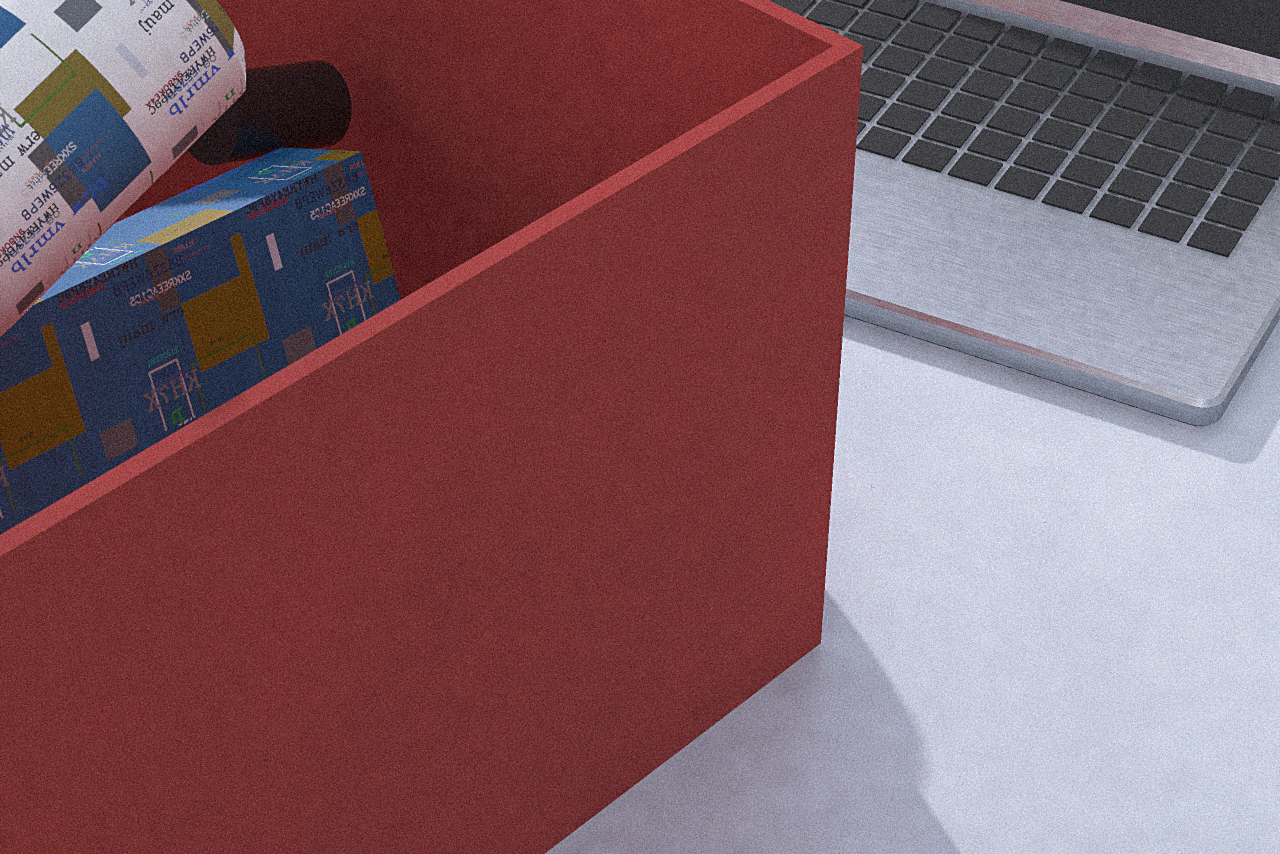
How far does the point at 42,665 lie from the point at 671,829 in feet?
0.869

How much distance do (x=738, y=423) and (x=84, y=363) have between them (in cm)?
18.4

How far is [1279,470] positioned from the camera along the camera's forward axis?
100.1cm

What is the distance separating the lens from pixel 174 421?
0.846m

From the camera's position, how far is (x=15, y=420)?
808mm

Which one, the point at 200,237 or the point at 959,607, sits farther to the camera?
the point at 959,607

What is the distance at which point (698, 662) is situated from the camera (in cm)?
87.8

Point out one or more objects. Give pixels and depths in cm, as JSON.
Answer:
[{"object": "cylinder", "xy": [279, 114], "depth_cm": 90.5}]

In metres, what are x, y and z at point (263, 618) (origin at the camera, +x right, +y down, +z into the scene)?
(-0.090, 0.046, 0.708)

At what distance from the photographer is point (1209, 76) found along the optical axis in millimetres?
1172

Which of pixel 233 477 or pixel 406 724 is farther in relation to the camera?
pixel 406 724

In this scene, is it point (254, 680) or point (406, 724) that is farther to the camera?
point (406, 724)

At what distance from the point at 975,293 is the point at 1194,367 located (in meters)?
0.084

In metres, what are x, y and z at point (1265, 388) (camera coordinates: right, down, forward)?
(0.220, -0.014, 1.036)

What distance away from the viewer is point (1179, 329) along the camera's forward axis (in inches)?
41.02

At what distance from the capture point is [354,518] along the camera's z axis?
0.717 meters

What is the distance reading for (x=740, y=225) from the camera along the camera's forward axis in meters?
0.788

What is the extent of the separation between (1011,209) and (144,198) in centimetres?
32.1
